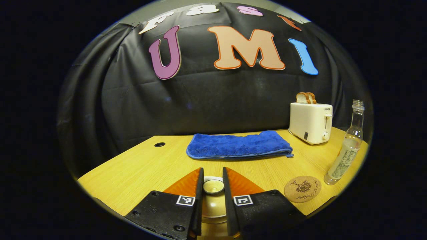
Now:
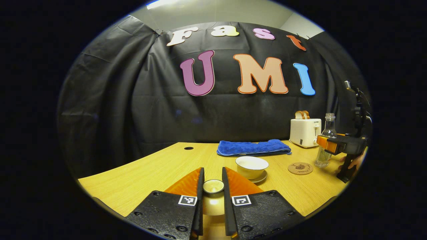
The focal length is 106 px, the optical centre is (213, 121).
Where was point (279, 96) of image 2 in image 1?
[274, 73]
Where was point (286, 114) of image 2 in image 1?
[283, 95]
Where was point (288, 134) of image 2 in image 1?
[287, 122]
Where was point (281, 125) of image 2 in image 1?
[277, 110]
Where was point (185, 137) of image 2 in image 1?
[160, 129]
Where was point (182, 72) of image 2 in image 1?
[151, 56]
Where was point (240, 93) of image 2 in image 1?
[218, 69]
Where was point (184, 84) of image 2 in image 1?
[153, 68]
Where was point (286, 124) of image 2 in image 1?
[285, 109]
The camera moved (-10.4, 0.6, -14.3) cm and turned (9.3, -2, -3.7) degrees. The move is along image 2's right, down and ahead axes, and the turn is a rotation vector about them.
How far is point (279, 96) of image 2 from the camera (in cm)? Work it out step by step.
Match in image 1: (274, 73)
Lens distortion: too large to triangulate
Depth by eye ≈ 55.2 cm
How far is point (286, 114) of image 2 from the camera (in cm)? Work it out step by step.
Match in image 1: (283, 95)
Lens distortion: too large to triangulate
Depth by eye ≈ 55.5 cm
